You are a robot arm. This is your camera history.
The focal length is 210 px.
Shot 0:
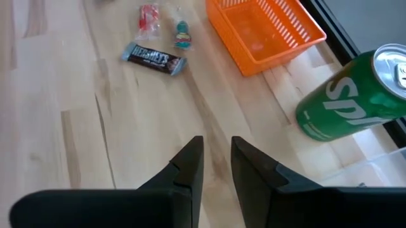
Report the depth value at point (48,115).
About 0.252 metres
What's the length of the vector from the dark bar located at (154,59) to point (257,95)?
About 0.150 metres
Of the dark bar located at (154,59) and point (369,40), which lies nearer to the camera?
The dark bar located at (154,59)
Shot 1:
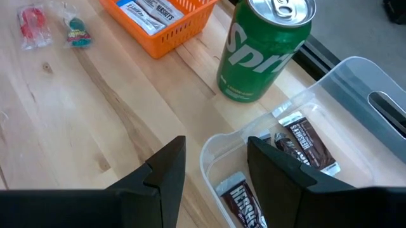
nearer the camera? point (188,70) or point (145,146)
Point (145,146)
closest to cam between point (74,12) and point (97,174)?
Point (97,174)
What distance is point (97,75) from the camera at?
About 0.255 metres
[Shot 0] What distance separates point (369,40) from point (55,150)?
About 0.542 metres
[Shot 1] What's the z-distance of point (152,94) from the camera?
About 0.251 metres
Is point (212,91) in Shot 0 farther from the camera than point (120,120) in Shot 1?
Yep
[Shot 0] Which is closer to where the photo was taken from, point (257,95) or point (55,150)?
Point (55,150)
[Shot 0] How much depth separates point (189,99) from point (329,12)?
About 0.059 metres
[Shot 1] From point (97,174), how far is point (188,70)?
About 0.159 metres
